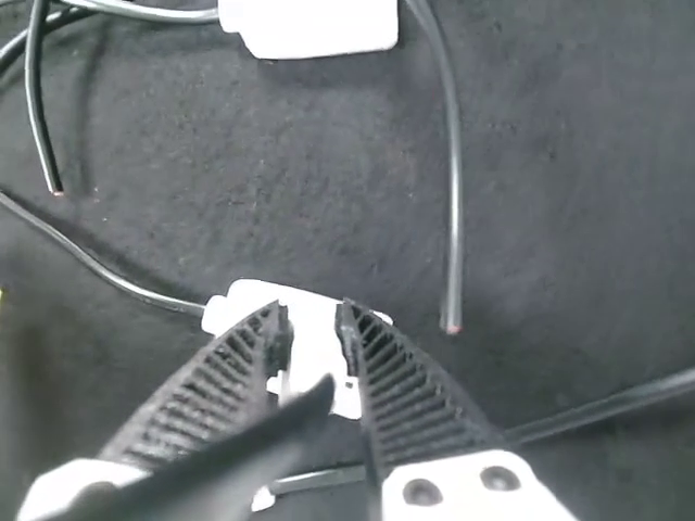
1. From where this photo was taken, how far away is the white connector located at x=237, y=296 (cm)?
14.4
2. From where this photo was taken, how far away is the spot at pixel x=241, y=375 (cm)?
10.0
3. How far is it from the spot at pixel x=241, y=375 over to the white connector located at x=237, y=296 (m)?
0.046
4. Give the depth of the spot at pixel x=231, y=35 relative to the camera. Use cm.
16.6
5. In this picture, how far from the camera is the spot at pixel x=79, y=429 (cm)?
16.8
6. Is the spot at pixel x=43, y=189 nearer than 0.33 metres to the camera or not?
Yes
